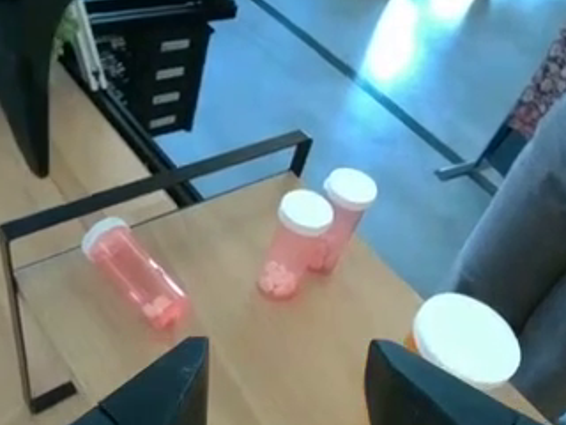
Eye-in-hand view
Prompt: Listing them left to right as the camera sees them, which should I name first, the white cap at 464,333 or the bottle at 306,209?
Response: the bottle

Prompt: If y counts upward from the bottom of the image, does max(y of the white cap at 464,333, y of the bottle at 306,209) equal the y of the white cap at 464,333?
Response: no

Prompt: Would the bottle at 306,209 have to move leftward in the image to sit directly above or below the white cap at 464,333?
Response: no

